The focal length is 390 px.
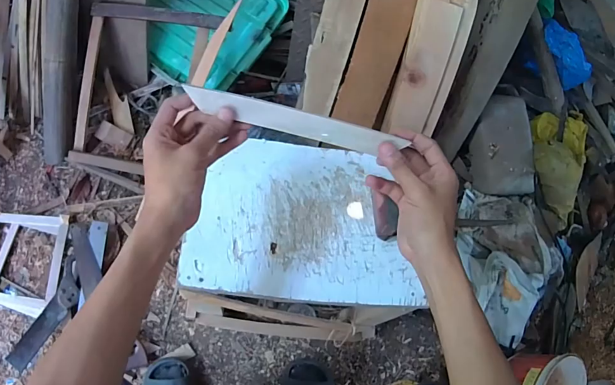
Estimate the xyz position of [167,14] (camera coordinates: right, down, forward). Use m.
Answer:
(-0.314, -0.426, 0.813)

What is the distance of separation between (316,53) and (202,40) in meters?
0.275

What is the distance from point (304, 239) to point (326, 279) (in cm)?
6.3

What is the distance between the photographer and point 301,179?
1.863 feet

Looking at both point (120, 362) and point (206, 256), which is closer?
point (120, 362)

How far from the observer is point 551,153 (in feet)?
3.145

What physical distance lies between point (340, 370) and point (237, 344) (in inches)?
9.09

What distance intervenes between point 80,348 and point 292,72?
95.1 cm

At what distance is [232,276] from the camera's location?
48.4cm

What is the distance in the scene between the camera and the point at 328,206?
556mm

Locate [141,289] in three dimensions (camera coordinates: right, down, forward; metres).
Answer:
(-0.134, 0.081, 0.293)

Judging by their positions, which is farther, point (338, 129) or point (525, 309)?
point (525, 309)

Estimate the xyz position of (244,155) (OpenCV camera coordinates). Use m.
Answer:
(-0.090, -0.054, 0.561)

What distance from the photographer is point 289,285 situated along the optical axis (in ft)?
1.623

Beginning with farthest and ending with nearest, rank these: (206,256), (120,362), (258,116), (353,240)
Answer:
(353,240)
(206,256)
(258,116)
(120,362)

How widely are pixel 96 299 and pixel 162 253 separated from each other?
69 mm

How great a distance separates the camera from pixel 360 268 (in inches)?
20.60

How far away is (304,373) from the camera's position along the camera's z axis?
73.8cm

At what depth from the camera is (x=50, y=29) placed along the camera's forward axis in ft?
2.369

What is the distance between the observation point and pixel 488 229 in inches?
37.37

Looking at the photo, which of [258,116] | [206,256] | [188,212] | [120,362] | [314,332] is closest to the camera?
[120,362]

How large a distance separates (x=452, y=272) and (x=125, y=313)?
28.5 centimetres

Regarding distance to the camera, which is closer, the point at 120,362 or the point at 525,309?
the point at 120,362
